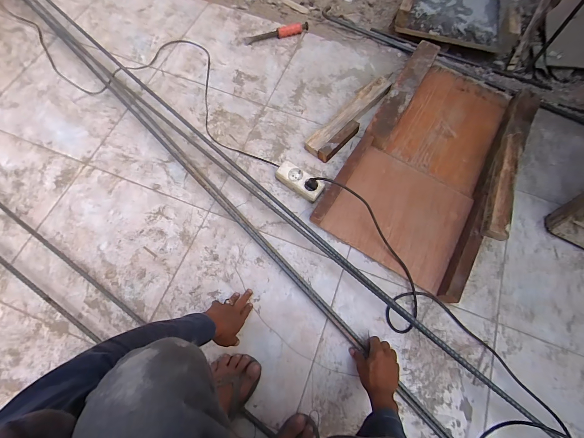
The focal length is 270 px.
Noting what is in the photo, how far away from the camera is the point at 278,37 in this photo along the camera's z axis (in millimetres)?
1001

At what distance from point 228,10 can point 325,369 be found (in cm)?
126.1

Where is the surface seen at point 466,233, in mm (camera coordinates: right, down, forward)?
(460, 39, 717)

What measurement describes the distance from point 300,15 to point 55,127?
98.2cm

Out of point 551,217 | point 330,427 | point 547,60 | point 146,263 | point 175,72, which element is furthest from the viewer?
point 547,60

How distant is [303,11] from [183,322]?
4.093 ft

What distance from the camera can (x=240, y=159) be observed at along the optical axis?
0.823 meters

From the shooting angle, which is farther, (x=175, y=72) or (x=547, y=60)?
(x=547, y=60)

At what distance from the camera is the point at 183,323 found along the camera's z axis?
451 mm

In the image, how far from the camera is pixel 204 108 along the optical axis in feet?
2.879

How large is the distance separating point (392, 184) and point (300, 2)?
94.5cm

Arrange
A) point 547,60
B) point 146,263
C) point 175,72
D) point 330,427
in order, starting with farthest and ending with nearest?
point 547,60, point 175,72, point 146,263, point 330,427

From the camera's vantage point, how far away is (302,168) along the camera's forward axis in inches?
32.25

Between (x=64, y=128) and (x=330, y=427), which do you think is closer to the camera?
(x=330, y=427)

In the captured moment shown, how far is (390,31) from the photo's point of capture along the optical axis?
104.6 cm

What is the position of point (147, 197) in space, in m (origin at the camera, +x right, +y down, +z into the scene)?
(-0.410, -0.060, 0.768)

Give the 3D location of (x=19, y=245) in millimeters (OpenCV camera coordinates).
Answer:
(-720, 71, 718)

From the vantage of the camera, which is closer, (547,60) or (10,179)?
(10,179)

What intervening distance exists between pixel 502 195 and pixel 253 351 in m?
0.743

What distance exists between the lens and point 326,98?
91.8cm

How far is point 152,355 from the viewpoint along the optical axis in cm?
25.2

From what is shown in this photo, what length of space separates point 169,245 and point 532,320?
96.1 centimetres

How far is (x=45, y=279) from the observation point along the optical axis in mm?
689
